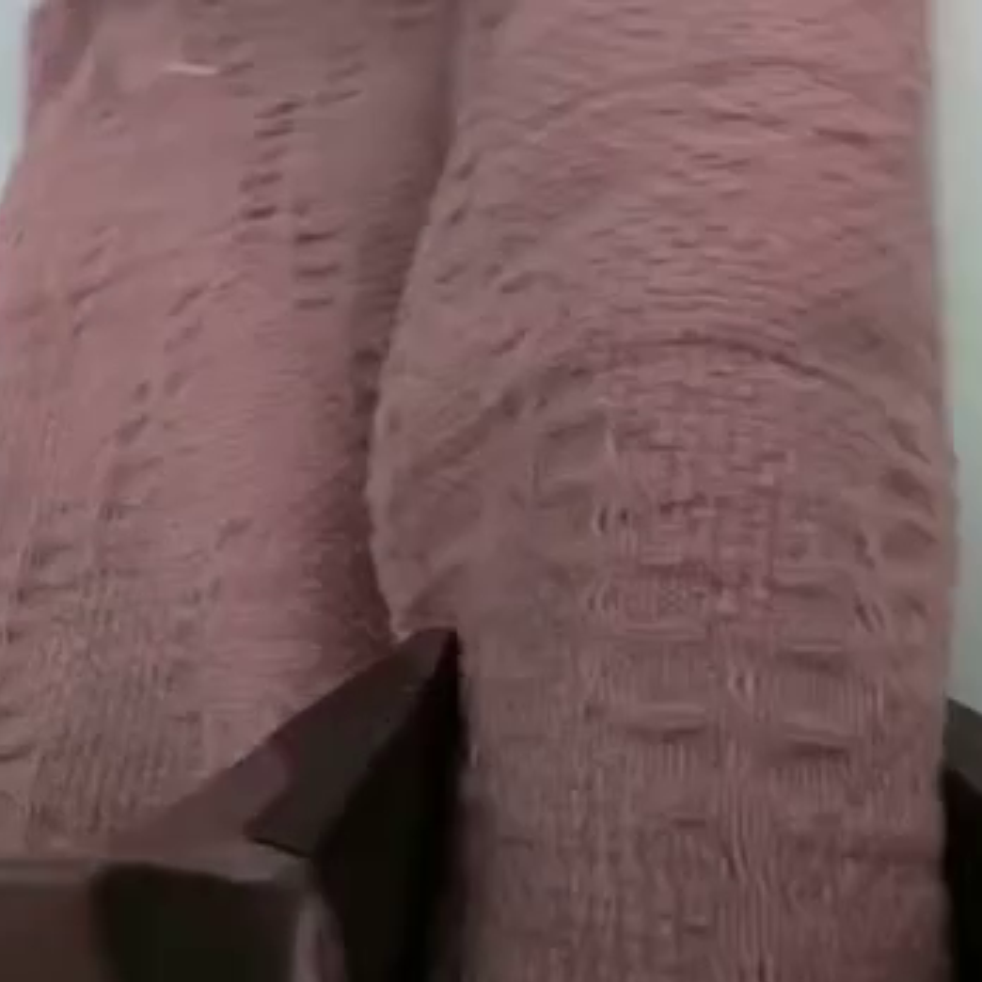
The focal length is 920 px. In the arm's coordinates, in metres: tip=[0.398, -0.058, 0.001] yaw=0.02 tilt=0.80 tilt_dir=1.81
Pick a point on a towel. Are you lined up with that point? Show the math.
Towel: at (667, 565)
Going straight down, the gripper lands at: (617, 675)
Gap right in the picture ≈ 0.009 m
Gap up in the picture ≈ -0.001 m
Picture right, in the arm's axes = (cos(yaw), sin(yaw)) = (cos(0.02), sin(0.02)) = (1.000, 0.020)
Picture up, in the arm's axes = (-sin(yaw), cos(yaw)) = (-0.020, 1.000)
Move = gap right × picture right + gap up × picture up = 0.009 × (1.000, 0.020) + (-0.001) × (-0.020, 1.000) = (0.009, -0.001) m
Target = tip + move = (0.398, -0.058) + (0.009, -0.001) = (0.407, -0.059) m
Distance to move = √(0.009² + (-0.001)²) = 0.009 m
Lined up (within 0.02 m)? 0.009 < 0.02, so yes
